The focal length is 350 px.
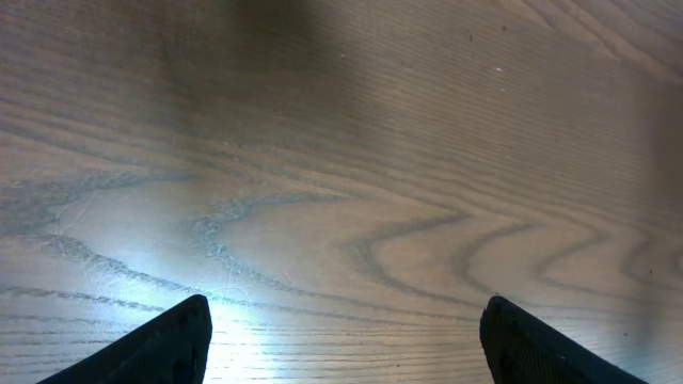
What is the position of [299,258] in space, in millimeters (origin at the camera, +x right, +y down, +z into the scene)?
(-31, 46, 242)

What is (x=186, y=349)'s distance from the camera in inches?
3.25

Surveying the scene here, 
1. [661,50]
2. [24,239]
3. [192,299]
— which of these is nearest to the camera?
[192,299]

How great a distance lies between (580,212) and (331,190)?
268mm

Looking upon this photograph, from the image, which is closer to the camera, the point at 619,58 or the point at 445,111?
the point at 445,111

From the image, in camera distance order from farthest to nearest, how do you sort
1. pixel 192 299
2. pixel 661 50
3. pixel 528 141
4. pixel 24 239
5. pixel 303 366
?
1. pixel 661 50
2. pixel 528 141
3. pixel 303 366
4. pixel 24 239
5. pixel 192 299

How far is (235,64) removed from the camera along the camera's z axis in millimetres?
216

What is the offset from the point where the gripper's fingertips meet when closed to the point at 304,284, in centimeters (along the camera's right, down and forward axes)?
(-2.7, 3.1, 15.0)

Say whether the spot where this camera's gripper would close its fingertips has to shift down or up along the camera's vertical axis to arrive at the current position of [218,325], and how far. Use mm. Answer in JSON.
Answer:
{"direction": "down", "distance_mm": 54}

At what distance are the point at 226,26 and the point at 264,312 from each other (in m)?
0.186

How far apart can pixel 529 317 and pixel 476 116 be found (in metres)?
0.241

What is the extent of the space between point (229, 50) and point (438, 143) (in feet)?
0.545

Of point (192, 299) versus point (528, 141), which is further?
point (528, 141)

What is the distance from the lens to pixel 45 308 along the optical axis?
189 mm

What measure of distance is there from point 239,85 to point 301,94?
0.132ft

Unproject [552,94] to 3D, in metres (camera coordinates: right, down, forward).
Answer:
(0.194, -0.091, 0.320)

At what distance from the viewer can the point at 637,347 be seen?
404 millimetres

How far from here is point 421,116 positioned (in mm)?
269

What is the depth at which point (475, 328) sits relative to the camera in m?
0.308

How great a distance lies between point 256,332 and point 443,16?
0.893 ft

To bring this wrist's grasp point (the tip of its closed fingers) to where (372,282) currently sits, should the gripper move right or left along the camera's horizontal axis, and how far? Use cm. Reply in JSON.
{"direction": "right", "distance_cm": 2.3}

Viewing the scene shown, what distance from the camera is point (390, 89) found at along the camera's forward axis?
0.257m

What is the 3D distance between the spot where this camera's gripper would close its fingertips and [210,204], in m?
0.150

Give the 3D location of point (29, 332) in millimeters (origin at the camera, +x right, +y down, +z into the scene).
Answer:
(-172, 77, 188)

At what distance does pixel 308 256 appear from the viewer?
0.801ft

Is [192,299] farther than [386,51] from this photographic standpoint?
No

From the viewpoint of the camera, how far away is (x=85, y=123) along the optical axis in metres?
0.189
